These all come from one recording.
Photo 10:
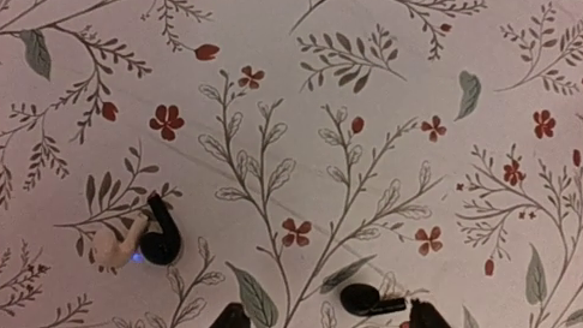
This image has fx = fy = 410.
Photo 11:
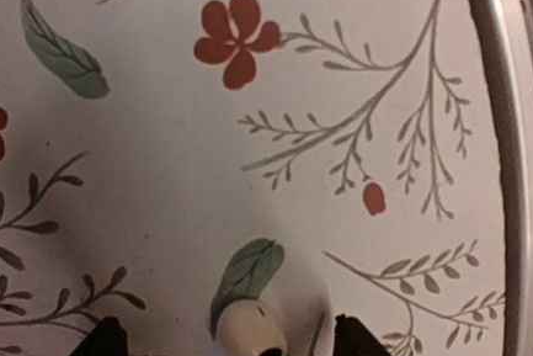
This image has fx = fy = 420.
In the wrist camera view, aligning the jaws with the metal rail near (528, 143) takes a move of 3.2 inches to the right and 1.6 inches up.
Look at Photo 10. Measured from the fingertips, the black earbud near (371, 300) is 3.3 inches away.
